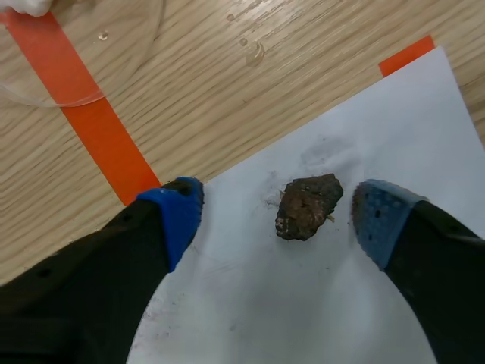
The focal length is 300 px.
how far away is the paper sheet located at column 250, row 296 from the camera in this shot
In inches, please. 5.1
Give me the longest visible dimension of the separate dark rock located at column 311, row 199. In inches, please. 1.1
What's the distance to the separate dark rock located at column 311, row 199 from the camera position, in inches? 4.0
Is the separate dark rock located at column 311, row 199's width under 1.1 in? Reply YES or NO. YES
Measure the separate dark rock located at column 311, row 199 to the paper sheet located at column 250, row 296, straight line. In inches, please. 2.2
